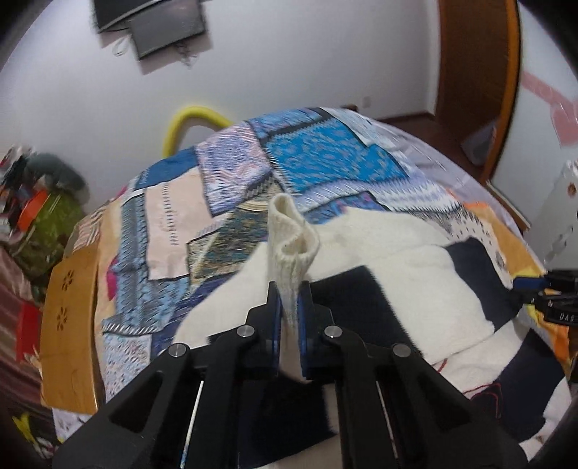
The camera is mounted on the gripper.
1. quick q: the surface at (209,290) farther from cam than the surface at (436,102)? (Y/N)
N
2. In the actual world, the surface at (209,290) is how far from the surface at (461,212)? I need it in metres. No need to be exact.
~0.5 meters
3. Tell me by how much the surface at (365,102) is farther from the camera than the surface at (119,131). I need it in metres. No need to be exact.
~0.5 meters
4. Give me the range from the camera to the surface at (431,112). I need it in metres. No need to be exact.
~1.7 meters
